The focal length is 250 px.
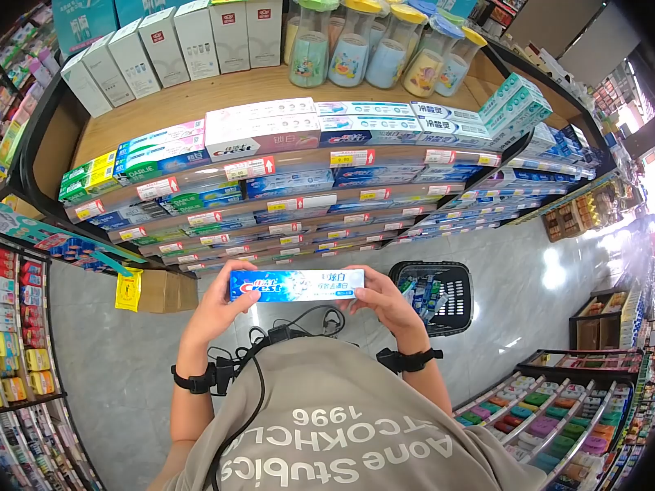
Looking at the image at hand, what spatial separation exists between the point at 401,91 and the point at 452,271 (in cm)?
113.2

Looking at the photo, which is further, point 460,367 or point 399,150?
point 460,367

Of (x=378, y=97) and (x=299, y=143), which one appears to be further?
(x=378, y=97)

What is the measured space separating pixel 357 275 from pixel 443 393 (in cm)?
29.5

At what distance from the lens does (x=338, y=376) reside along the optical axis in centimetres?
39.0

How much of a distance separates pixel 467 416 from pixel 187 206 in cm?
195.7

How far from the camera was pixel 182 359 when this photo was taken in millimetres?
322

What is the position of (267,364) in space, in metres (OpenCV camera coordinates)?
(-0.113, 0.227, 0.434)

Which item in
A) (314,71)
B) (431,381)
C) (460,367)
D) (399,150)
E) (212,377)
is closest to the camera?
(212,377)

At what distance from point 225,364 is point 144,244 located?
59.2cm

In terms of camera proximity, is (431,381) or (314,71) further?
(314,71)

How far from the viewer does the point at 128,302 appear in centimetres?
91.8

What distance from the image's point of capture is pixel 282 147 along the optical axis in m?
0.43

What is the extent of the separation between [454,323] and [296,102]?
4.504ft

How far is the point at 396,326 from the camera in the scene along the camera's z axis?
0.43 meters

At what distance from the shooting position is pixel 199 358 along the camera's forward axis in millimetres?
333

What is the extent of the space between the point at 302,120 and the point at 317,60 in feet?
0.54

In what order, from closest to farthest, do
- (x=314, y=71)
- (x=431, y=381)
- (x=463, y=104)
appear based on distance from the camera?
(x=431, y=381)
(x=314, y=71)
(x=463, y=104)

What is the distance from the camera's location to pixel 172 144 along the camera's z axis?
0.36 m

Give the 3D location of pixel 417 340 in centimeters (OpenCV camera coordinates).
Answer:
(16.2, 16.8, 40.9)

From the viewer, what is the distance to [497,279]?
69.16 inches

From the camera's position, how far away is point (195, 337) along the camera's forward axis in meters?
0.33

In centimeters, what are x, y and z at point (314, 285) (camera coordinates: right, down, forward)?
(-2.1, 6.3, 39.3)
